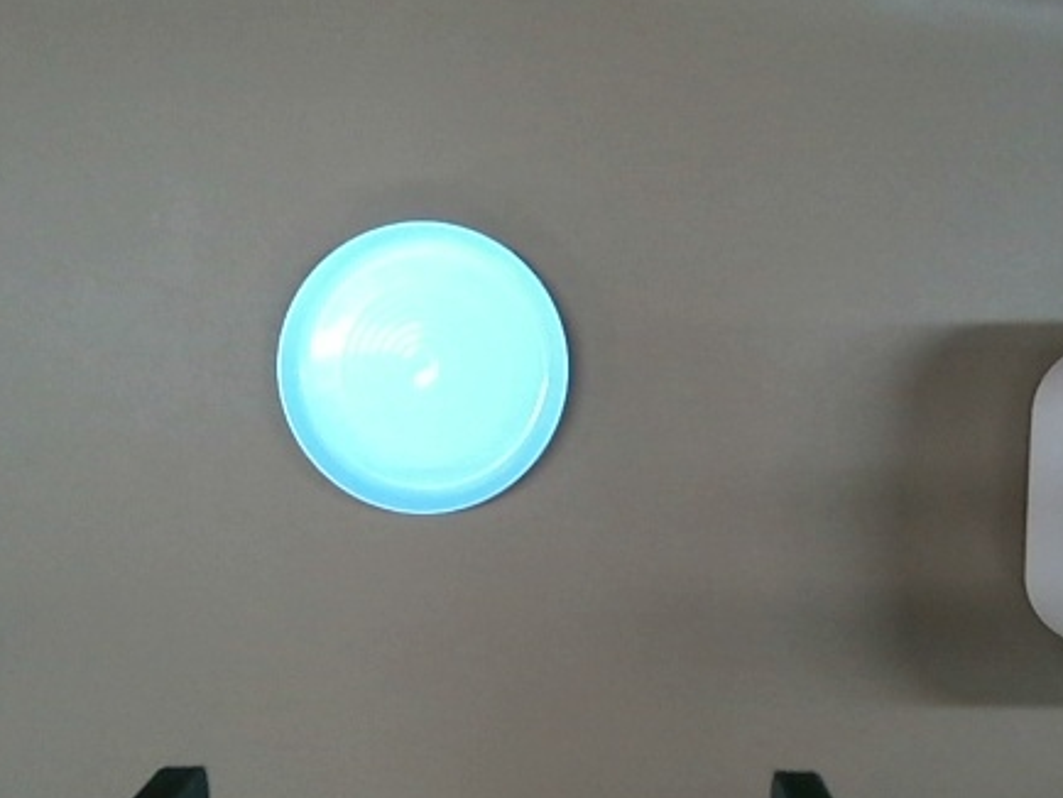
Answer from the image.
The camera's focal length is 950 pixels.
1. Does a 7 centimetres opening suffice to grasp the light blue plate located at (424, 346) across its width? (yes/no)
no
